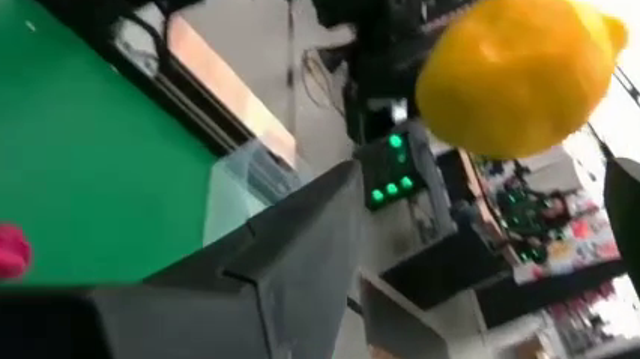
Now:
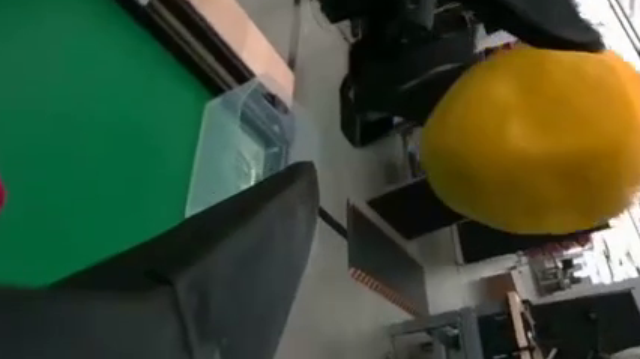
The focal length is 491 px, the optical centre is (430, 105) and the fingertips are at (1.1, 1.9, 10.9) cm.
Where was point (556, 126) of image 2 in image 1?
[517, 42]
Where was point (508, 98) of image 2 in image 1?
[477, 29]
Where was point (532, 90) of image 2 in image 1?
[494, 19]
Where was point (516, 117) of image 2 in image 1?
[485, 42]
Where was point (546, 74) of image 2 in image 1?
[504, 9]
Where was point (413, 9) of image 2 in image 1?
[398, 10]
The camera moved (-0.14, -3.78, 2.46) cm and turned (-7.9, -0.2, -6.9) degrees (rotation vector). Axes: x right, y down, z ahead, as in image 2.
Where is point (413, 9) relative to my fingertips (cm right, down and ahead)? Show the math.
Match in image 1: (398, 10)
Lens distortion: small
Without the rotation = (398, 10) rotated by (7.9, 0.2, 6.9) degrees = (415, -66)
Disparity in y = -66 - 9 = -75 px
Pixels from centre = -66 - 105 = -171 px
Depth = (focal length · move down - pixels from centre · move ahead) / disparity = (491 · (-3.78) - (-171) · 2.46) / (-75) = (-1855.98 - (-420.66)) / (-75) = -1435.32 / (-75) = 19.1 cm
Right of the camera = (x - centre x) · depth / focal length = (413 - 430) · 19.1 / 491 = -0.7 cm
Down from the camera = (y - centre y) · depth / focal length = (9 - 105) · 19.1 / 491 = -3.7 cm
From the fingertips = (right, down, depth) - fingertips = (-0.7, -3.7, 19.1) - (1.1, 1.9, 10.9) = (-1.8, -5.6, 8.2) cm
Would the fingertips close on that exact spot? no
